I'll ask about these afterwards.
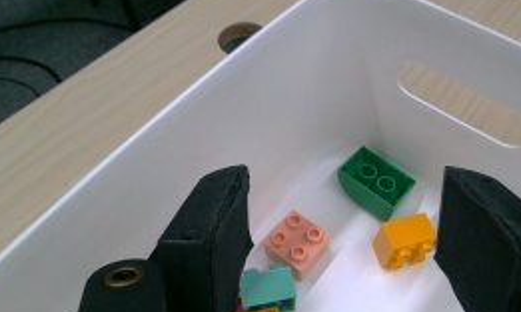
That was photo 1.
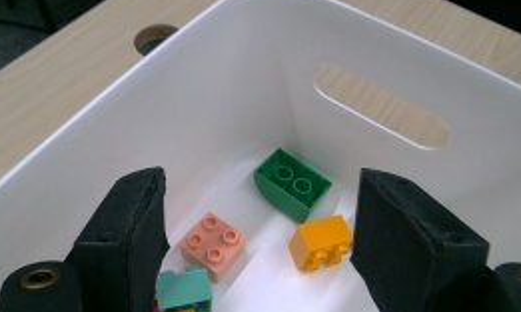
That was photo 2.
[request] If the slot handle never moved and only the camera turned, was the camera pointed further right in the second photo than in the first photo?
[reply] yes
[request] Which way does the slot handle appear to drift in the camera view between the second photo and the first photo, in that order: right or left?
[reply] right
